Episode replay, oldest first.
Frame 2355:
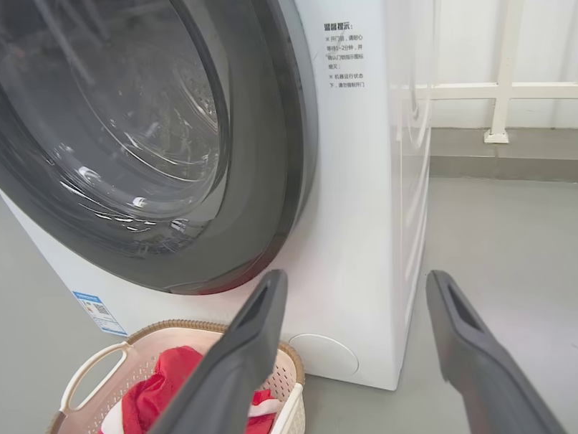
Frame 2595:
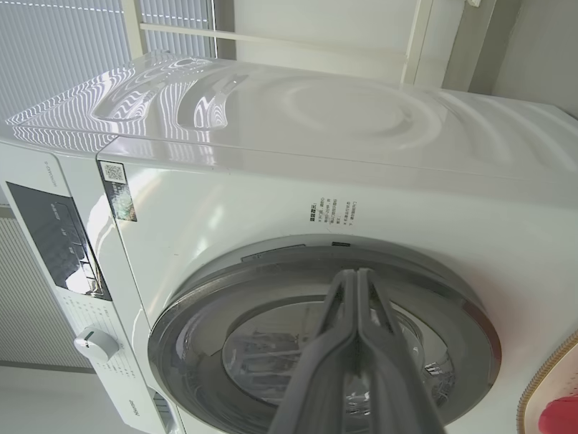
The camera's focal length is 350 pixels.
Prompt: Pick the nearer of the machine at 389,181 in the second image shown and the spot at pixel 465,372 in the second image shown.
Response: machine at 389,181 in the second image shown

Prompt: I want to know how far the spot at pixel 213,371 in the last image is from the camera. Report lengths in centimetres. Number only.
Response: 53.7

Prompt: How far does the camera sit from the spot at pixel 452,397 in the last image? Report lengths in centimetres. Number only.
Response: 49.2

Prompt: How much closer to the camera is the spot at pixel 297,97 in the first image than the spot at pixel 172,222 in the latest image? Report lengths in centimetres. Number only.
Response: 13.8

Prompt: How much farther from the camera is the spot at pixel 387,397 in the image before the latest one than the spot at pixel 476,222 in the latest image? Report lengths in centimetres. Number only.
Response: 16.7

